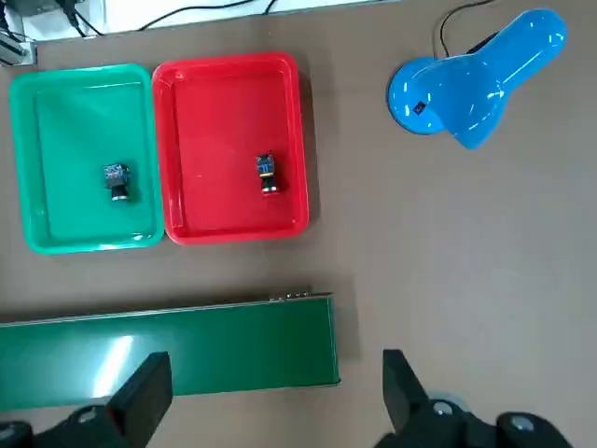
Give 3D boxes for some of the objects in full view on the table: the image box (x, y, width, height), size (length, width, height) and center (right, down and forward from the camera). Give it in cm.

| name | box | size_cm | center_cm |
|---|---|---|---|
| blue desk lamp | [387, 9, 180, 140] | [21.4, 10.9, 33.6] | [20.2, -19.3, 50.3] |

